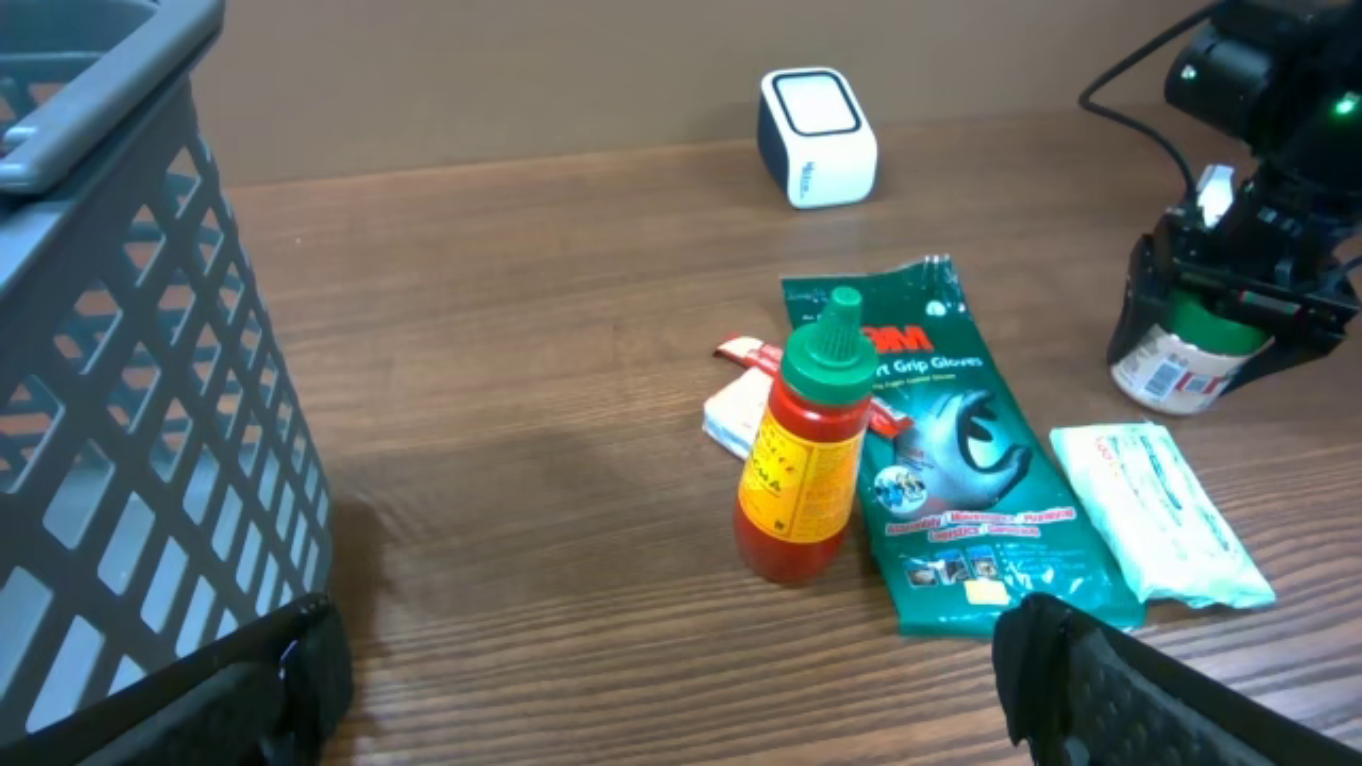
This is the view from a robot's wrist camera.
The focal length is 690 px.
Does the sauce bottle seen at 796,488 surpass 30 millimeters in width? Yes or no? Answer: Yes
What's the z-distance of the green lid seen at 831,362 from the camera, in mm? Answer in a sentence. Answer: Relative to the camera, the green lid seen at 831,362 sits at a depth of 287 millimeters.
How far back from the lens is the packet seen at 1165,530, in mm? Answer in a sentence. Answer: The camera depth at the packet seen at 1165,530 is 377 millimeters.
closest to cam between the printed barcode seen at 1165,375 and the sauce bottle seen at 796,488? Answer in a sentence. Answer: Looking at the printed barcode seen at 1165,375 and the sauce bottle seen at 796,488, the camera sits closer to the sauce bottle.
